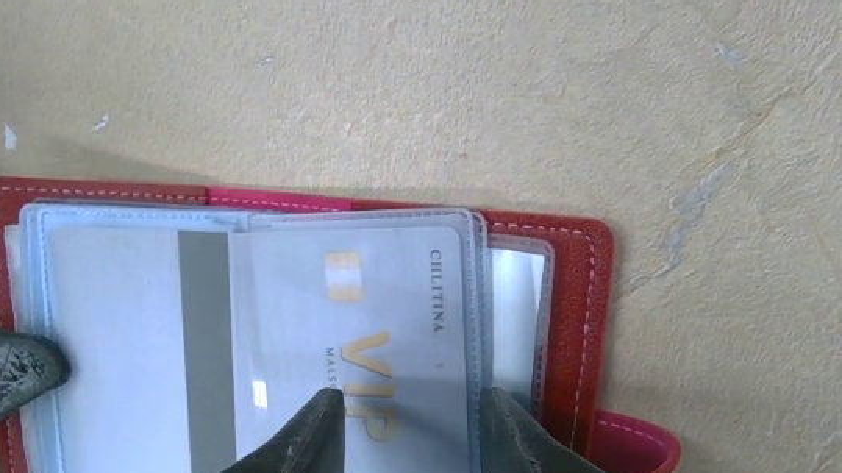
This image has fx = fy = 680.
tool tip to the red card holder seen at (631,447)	4.9 centimetres
